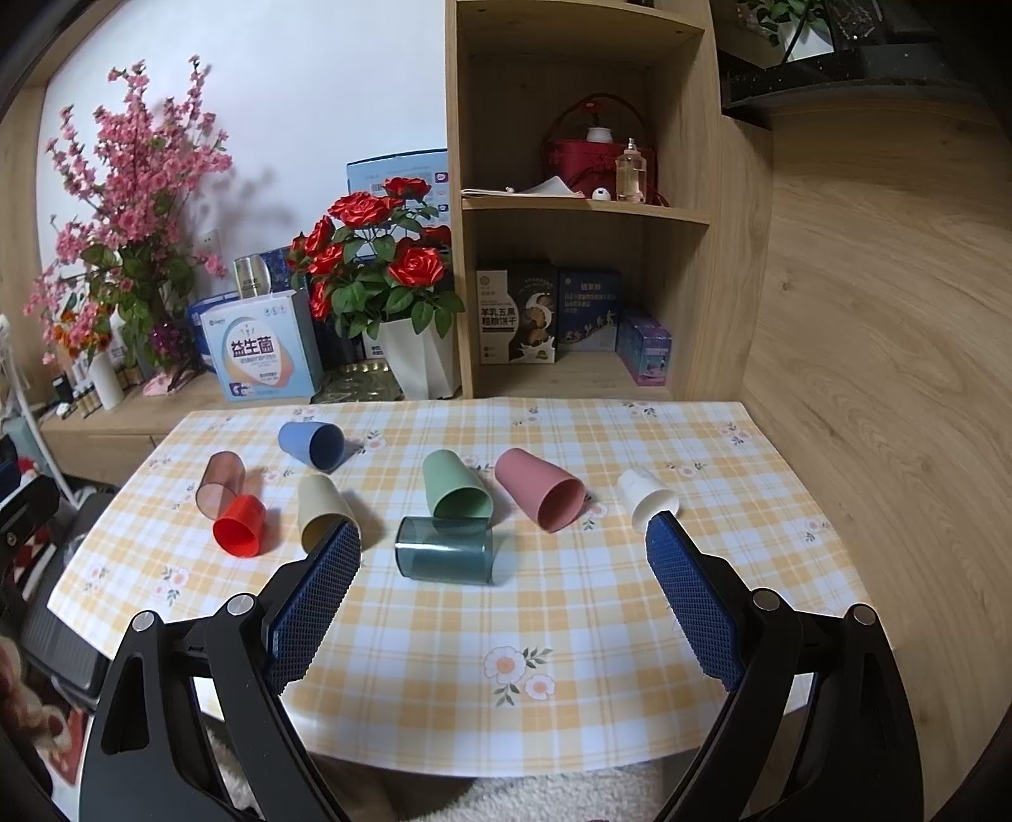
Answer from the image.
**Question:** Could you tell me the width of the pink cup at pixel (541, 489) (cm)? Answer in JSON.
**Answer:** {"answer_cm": 6.3}

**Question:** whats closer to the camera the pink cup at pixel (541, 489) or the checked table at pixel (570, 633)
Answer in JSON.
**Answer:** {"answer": "checked table"}

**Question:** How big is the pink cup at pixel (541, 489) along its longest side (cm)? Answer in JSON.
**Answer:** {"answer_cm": 11.9}

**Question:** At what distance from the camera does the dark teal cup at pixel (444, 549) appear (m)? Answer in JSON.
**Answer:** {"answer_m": 0.356}

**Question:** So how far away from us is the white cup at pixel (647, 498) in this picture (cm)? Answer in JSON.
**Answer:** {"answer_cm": 43.2}

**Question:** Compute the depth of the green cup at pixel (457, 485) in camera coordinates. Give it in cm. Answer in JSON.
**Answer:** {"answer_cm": 41.2}

